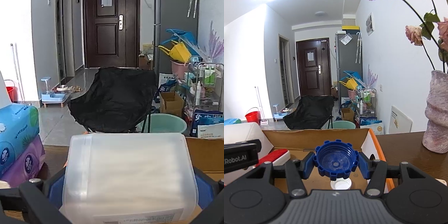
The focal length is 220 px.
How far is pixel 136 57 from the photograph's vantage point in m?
4.456

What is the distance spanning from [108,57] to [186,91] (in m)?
2.772

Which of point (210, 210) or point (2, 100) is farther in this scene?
point (2, 100)

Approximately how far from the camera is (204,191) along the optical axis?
0.360 feet

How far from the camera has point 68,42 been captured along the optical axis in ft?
12.187

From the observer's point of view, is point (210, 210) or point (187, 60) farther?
point (187, 60)

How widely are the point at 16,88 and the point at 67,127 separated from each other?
1.001 meters

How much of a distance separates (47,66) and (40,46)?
366mm

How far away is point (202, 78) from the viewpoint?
1683 millimetres

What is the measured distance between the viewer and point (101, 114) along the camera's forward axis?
4.882 feet

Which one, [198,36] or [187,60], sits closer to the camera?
[187,60]

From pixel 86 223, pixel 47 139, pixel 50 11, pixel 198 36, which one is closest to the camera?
pixel 86 223

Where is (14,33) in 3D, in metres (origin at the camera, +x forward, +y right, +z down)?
(2.332, -1.193, -0.938)

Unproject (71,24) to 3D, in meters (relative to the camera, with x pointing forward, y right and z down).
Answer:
(3.681, -0.750, -1.557)

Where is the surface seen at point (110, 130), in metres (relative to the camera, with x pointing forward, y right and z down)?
(1.341, -0.009, 0.110)

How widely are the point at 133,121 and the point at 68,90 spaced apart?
1.744 metres

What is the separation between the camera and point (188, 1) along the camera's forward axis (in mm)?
2410

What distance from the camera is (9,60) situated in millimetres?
2473

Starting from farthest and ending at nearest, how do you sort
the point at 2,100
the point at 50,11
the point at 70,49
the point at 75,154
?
the point at 70,49
the point at 50,11
the point at 2,100
the point at 75,154

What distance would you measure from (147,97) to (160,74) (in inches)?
58.17

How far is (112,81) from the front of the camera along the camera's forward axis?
5.255 feet

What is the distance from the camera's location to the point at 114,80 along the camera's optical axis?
1596 mm

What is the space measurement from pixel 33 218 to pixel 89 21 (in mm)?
4658
